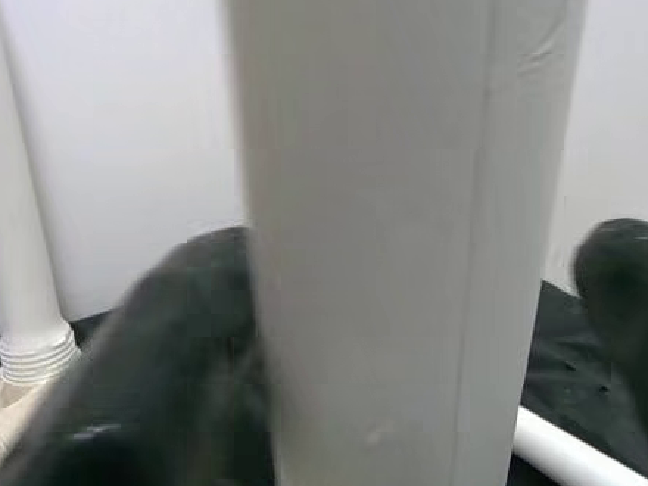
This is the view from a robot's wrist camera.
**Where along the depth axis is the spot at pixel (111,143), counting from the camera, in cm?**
about 46.9cm

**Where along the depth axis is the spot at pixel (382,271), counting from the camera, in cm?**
about 6.8cm

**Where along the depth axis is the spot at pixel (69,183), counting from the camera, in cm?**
about 46.2cm

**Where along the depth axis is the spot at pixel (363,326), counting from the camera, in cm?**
about 7.2cm

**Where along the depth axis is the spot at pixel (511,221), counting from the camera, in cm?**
about 7.0cm

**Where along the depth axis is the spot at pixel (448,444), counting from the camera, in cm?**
about 8.4cm

